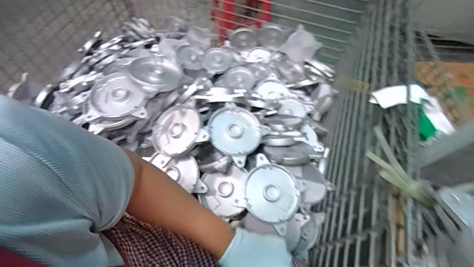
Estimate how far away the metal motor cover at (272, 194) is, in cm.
61.6
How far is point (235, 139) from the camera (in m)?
0.648
